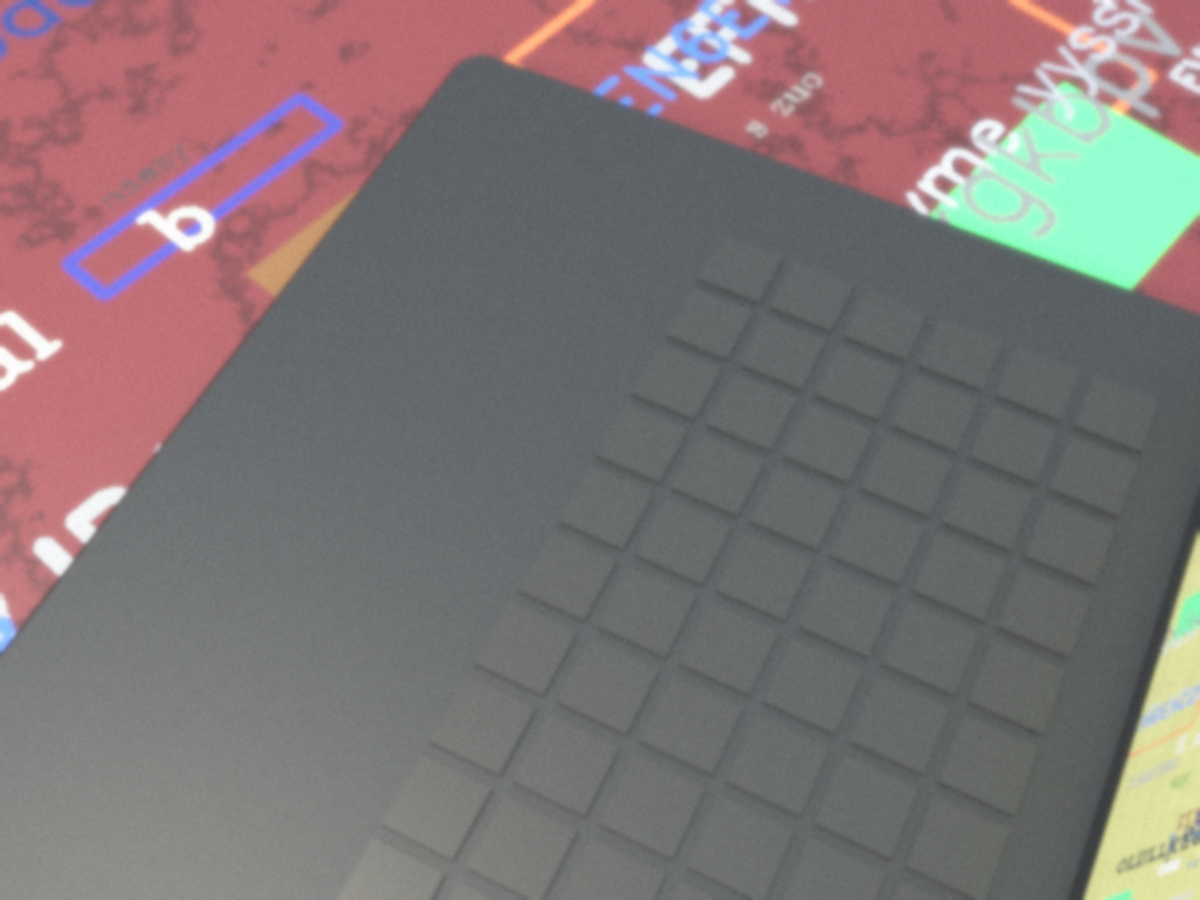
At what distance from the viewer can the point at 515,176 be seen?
14.96 inches

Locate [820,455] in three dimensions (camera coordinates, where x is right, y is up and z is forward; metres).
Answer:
(0.050, -0.001, 0.335)

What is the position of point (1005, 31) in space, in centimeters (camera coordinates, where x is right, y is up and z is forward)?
(11.8, 12.2, 42.9)

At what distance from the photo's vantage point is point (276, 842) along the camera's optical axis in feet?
0.942

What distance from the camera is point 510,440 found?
0.337 m

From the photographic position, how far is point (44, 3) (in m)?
0.429

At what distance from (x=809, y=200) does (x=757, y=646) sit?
127 mm

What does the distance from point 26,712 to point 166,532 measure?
0.047 meters

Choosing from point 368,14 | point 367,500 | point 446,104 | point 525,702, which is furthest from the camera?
point 368,14

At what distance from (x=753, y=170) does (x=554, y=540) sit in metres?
0.121

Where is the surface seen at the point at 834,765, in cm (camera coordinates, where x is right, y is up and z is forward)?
(4.7, -6.4, 29.7)

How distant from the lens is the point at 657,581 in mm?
318

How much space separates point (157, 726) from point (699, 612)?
11.4 centimetres

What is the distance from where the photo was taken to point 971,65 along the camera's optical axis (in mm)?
421

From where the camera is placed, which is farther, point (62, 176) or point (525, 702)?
point (62, 176)

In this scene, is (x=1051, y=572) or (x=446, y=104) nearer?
(x=1051, y=572)

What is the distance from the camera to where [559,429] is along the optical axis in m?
0.339

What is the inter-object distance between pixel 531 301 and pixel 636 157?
0.054 meters

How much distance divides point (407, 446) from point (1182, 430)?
179 millimetres

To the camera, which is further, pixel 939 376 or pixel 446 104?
pixel 446 104

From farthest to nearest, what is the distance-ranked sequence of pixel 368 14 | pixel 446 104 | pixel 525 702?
pixel 368 14
pixel 446 104
pixel 525 702

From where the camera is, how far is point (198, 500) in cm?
32.8

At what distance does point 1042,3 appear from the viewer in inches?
17.15
